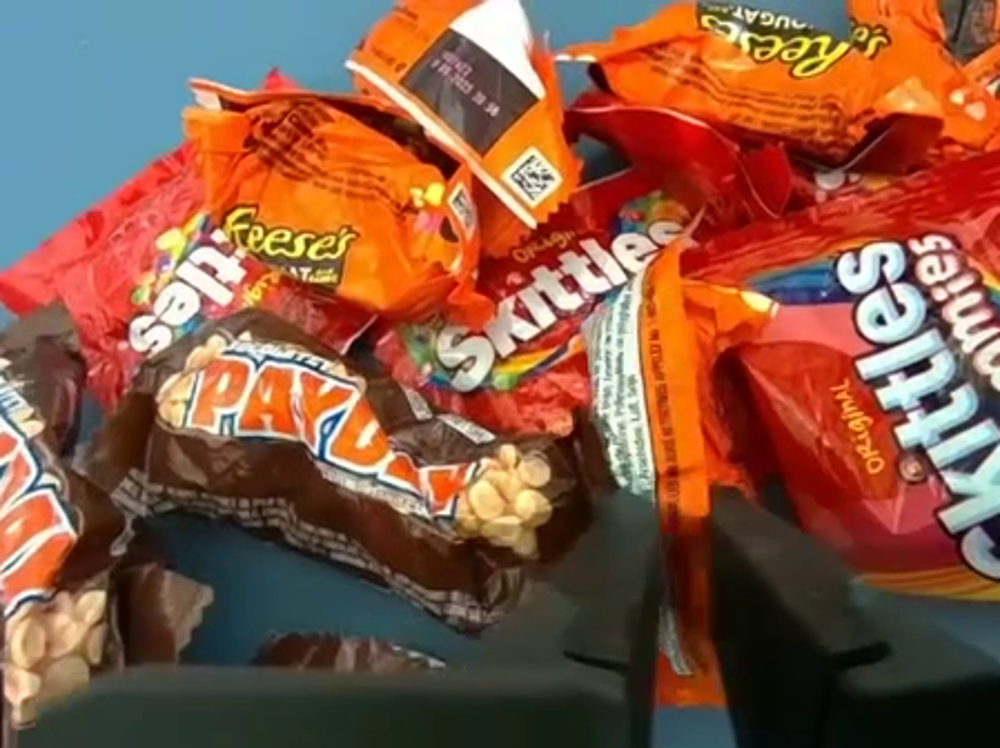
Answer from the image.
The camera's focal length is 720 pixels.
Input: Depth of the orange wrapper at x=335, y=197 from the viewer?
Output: 14 centimetres
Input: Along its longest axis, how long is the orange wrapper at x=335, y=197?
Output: 6 centimetres
